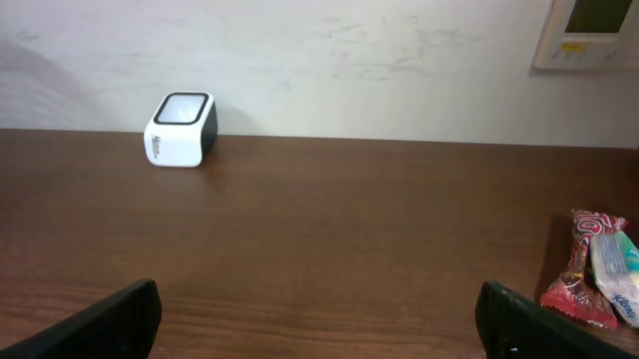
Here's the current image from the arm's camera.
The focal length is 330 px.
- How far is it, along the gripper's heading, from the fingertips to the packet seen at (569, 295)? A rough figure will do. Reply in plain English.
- About 14 cm, forward only.
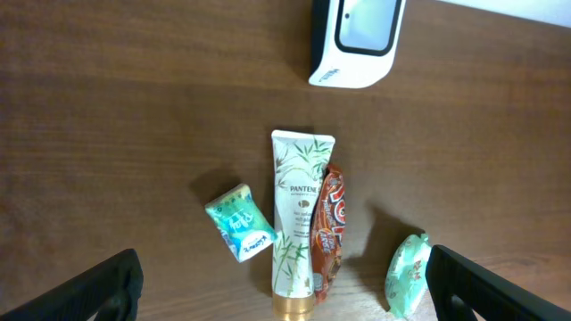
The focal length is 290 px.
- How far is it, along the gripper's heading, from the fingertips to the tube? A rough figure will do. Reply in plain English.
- About 24 cm, forward only.
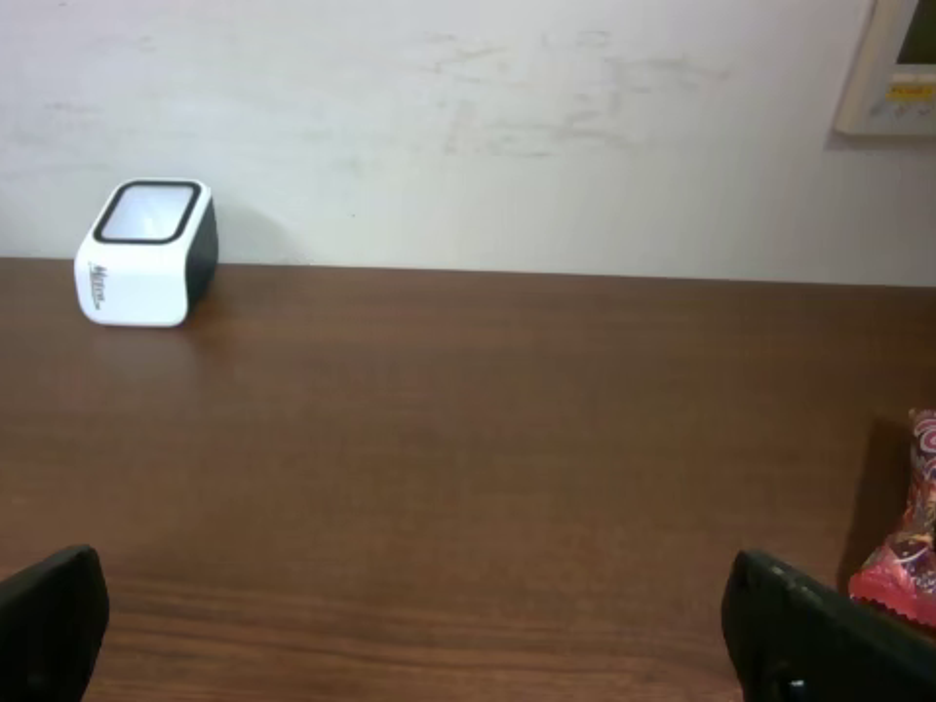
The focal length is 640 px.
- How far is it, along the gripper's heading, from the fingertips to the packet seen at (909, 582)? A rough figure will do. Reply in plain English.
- About 13 cm, forward only.
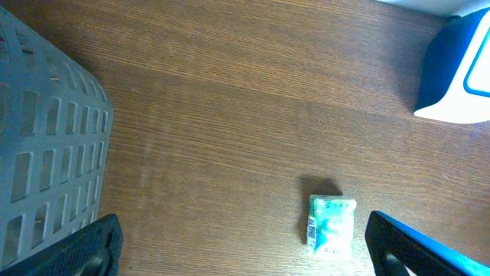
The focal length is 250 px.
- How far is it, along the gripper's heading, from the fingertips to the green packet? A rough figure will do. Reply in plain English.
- About 16 cm, forward only.
